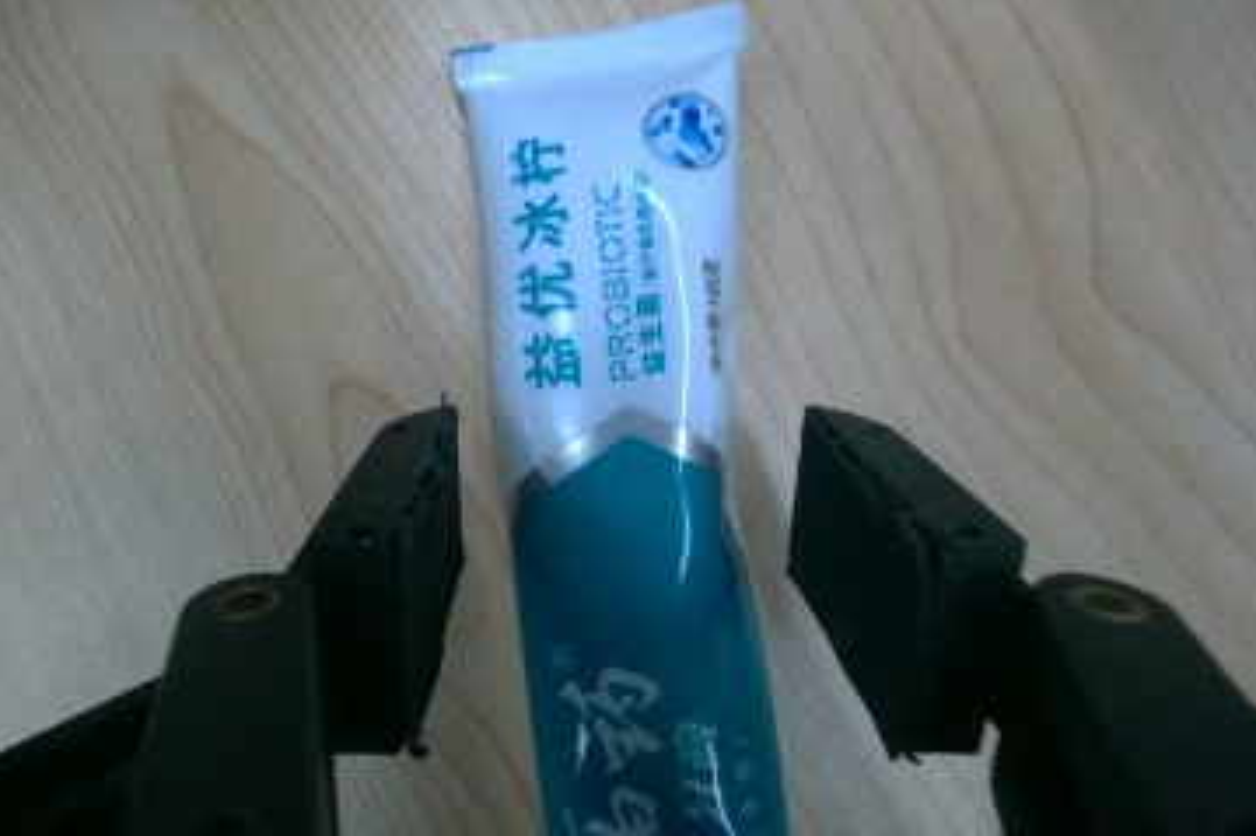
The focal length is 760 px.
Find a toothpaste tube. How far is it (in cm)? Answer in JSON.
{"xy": [600, 110], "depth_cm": 11.2}
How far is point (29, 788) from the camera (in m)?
0.057
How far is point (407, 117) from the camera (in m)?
0.126
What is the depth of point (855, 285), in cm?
12.6
